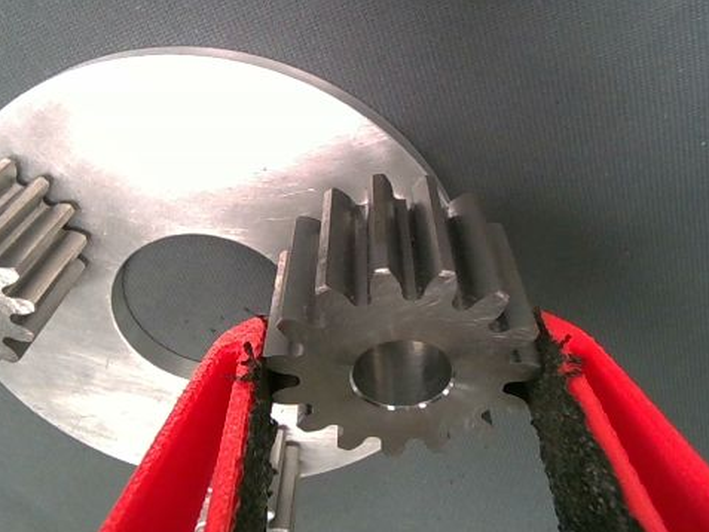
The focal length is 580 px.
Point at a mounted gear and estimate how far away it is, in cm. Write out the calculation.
Location: (405, 317)
Opposite edges: (271, 315), (534, 315)
Size in the image = 534 - 271 = 263 px
Actual size ≈ 3.8 cm
Distance = focal length · actual size / size in the image = 580 · 3.8 / 263 = 8.4 cm
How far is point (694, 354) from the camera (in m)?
0.16
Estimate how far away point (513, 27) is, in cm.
12.0
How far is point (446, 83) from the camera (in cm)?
12.6
